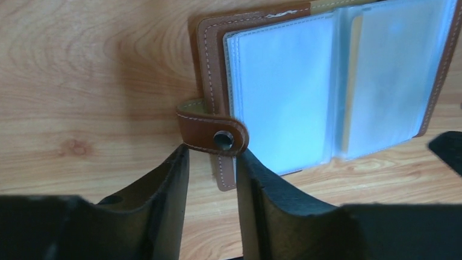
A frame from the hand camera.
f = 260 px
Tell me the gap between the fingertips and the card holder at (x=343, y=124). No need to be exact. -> 3 inches
